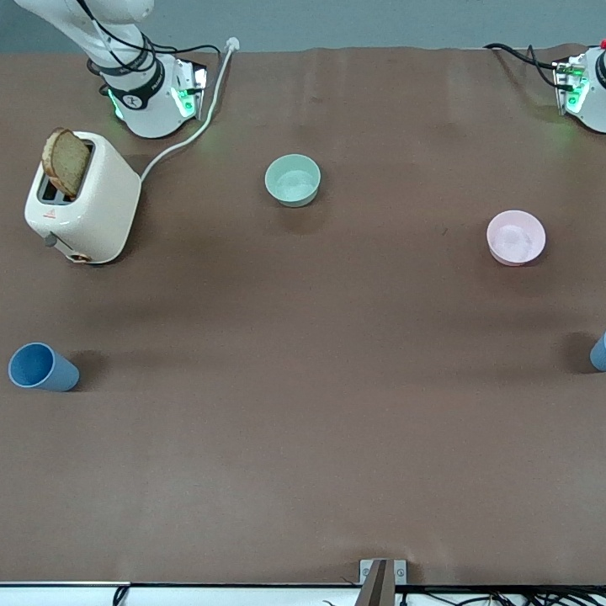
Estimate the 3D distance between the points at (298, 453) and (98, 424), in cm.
39.2
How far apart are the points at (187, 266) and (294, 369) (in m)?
0.33
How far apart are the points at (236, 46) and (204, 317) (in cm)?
72.5
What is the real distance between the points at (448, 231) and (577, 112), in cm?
42.5
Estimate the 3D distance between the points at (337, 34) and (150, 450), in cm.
206.2
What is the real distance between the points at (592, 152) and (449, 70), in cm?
39.5
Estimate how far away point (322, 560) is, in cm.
97.6
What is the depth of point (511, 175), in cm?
124.4
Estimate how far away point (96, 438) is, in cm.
106.0
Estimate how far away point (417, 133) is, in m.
1.28
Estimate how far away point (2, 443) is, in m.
1.06
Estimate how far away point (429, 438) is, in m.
1.04
